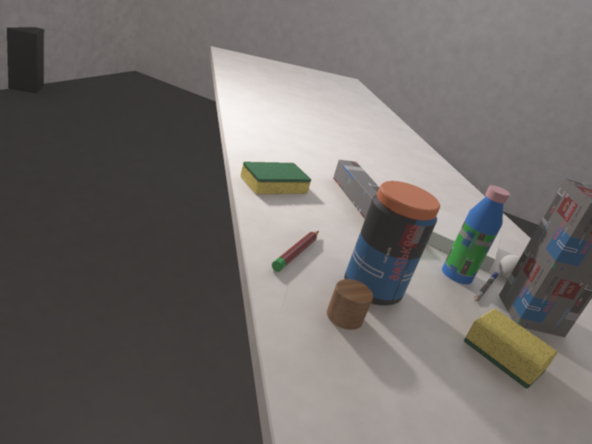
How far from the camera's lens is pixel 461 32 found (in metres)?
3.147

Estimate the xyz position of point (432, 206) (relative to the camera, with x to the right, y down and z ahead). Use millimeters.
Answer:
(164, -18, 583)

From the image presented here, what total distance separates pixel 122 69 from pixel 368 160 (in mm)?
3499

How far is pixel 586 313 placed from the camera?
2.496 ft

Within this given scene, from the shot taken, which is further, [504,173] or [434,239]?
[504,173]

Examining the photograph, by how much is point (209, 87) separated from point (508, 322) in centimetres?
370.7

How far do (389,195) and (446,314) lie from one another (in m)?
0.200

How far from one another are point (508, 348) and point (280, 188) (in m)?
0.442

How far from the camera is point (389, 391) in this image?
507 millimetres

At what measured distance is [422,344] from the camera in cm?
59.0

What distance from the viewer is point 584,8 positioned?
2862 mm

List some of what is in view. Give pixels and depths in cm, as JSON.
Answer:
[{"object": "pen", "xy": [486, 286], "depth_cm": 73.7}, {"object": "cylinder", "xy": [349, 304], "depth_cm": 56.0}]

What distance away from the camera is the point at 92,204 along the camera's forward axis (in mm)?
2185

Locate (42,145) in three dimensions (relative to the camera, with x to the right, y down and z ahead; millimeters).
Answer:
(-1339, -405, 2558)

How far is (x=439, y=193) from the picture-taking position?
3.482 ft

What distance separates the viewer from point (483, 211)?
27.39 inches

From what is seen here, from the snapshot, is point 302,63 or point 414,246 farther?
point 302,63
